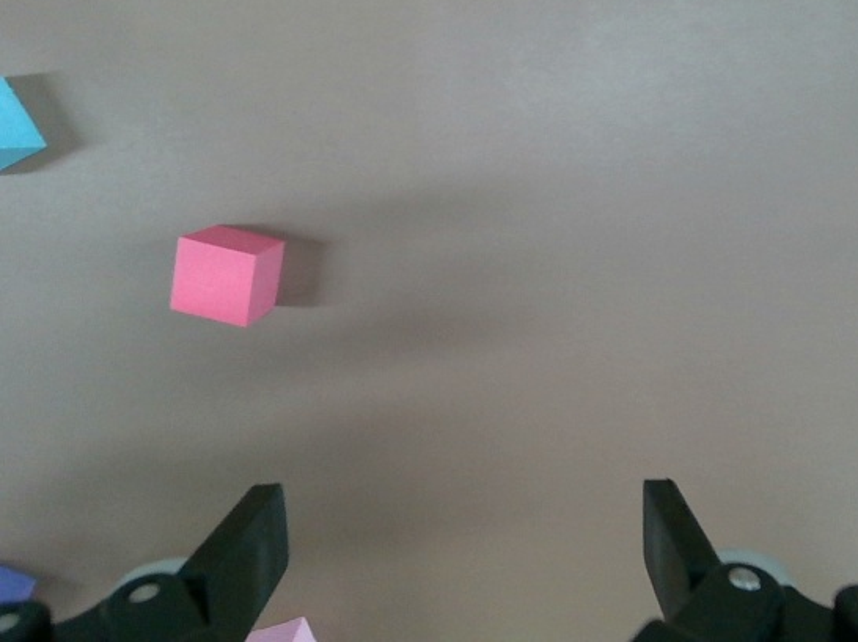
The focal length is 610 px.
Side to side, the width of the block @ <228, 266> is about 7.9 cm.
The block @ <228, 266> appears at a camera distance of 46.1 cm.
